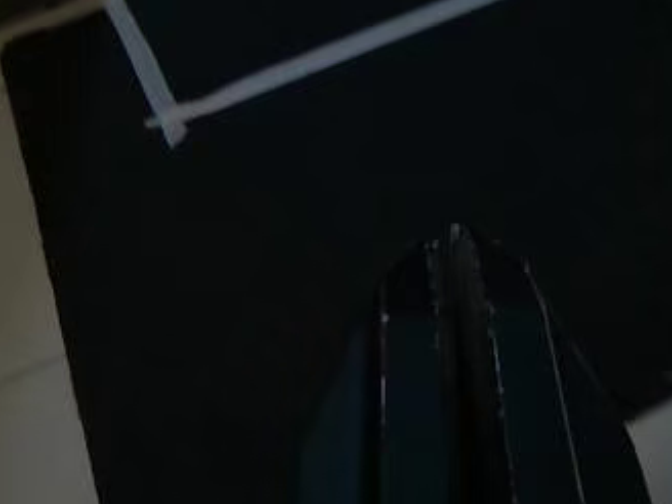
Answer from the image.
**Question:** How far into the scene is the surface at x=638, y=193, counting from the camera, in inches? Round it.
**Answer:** Depth: 36 inches.

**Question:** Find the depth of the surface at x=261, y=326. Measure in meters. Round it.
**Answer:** Somewhere near 0.89 meters.

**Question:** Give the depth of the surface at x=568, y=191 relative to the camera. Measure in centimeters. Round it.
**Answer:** 92 centimeters, roughly.

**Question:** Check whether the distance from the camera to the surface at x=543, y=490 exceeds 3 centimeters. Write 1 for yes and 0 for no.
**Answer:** 1

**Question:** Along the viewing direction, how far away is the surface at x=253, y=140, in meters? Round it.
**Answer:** 1.03 meters or so.

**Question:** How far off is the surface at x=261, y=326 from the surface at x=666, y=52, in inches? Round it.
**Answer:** My estimate is 23 inches.

